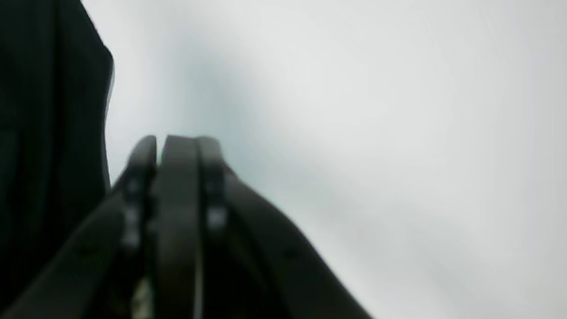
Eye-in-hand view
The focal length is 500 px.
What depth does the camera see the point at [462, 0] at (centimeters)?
25.3 cm.
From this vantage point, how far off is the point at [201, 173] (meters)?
0.104 m.
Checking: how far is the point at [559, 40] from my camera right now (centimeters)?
26.1 cm.
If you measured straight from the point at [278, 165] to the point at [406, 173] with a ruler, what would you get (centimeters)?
5.8 cm.
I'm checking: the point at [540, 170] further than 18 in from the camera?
No.
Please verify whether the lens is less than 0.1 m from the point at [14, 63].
No.
